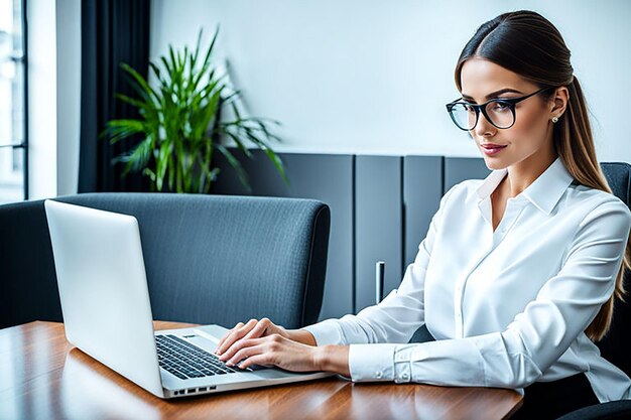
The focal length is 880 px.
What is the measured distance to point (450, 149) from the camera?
4.14 m

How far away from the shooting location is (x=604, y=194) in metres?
1.78

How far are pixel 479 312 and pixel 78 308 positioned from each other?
2.67ft

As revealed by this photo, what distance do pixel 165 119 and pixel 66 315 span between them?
256 cm

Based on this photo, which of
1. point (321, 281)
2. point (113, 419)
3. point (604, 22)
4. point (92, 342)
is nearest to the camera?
point (113, 419)

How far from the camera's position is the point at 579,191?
71.7 inches

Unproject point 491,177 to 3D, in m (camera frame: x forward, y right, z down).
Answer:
(1.98, 0.40, -0.07)

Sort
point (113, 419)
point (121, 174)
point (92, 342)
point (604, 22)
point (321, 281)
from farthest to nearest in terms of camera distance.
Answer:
point (121, 174) → point (604, 22) → point (321, 281) → point (92, 342) → point (113, 419)

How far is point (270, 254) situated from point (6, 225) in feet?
2.39

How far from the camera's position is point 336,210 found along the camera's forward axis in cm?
438

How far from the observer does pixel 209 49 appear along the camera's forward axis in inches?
176

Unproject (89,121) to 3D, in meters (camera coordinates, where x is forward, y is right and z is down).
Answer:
(4.37, -1.12, -0.44)

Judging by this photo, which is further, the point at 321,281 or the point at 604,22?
the point at 604,22

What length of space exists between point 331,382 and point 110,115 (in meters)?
3.25

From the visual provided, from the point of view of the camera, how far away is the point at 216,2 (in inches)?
183

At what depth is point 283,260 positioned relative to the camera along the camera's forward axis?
2.45 metres

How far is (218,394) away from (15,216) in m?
1.22

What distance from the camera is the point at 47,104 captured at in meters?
4.32

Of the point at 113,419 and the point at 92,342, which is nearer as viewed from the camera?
the point at 113,419

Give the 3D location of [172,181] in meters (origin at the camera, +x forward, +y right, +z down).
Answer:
(4.36, -0.71, -0.14)

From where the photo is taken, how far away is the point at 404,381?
5.08 feet

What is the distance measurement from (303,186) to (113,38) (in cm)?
124

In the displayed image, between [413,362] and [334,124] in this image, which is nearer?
[413,362]
